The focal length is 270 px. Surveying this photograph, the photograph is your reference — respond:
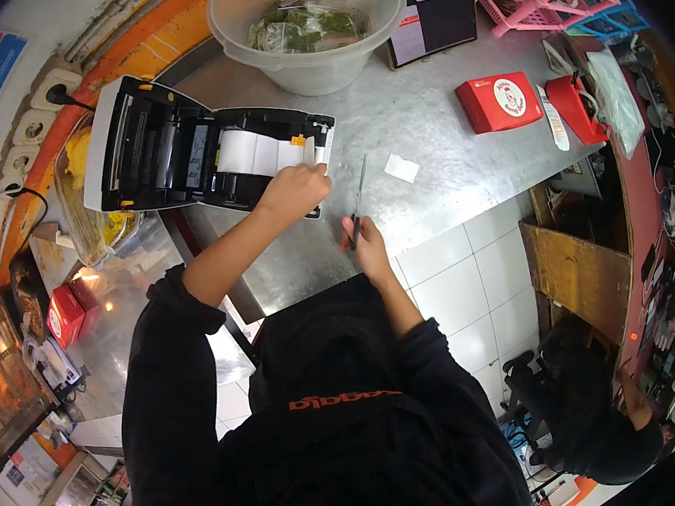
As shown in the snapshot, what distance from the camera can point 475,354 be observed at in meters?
1.473

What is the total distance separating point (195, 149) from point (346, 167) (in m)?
0.278

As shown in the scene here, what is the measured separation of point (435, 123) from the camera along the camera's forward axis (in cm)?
46.5

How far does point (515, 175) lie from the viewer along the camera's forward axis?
0.479 m

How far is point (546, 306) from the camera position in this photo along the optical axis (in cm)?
124.1

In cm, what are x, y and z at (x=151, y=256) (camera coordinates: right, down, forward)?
(-153.9, 1.1, 181.9)

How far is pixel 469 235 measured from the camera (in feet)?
4.083

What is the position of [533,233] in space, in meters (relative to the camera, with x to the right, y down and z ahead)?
(1.042, -0.117, 1.131)

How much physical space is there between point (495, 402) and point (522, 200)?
5.251 feet

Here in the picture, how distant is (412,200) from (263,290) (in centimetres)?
34.3

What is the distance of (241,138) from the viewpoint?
1.154 feet

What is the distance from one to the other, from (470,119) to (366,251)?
0.372 meters

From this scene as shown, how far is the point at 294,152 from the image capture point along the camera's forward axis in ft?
1.305

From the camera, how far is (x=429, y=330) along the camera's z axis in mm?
383

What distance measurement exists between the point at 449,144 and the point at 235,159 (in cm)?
40.2

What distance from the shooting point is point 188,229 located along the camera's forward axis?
48.1cm

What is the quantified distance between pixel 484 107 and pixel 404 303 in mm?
401

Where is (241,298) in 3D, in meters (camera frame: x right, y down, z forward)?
(-0.195, 0.091, 0.514)
